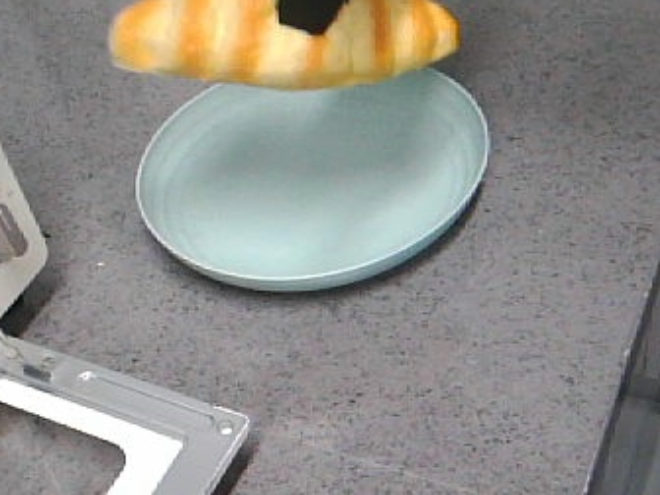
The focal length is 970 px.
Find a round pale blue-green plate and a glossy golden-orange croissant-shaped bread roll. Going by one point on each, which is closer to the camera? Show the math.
Round pale blue-green plate: at (272, 189), depth ≈ 56.0 cm
Glossy golden-orange croissant-shaped bread roll: at (215, 28), depth ≈ 42.1 cm
Comparison: 42.1 < 56.0
Answer: glossy golden-orange croissant-shaped bread roll
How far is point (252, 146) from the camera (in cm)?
58.8
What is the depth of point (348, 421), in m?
0.449
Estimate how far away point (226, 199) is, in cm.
56.0
